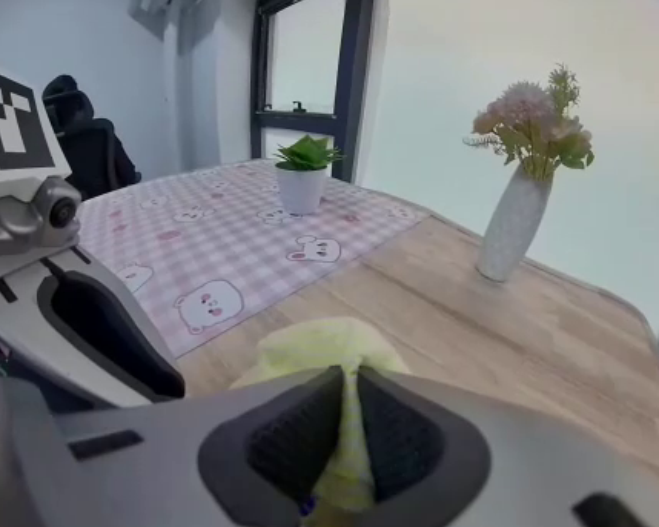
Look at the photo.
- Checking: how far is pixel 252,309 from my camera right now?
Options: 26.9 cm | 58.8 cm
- 26.9 cm
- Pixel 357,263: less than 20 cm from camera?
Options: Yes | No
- No
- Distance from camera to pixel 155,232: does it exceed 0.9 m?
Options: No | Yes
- No
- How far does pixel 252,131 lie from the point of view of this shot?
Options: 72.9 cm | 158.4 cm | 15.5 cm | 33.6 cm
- 158.4 cm
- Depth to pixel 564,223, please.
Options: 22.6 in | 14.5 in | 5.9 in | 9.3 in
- 22.6 in
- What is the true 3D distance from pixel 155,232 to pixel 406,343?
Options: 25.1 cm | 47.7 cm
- 47.7 cm
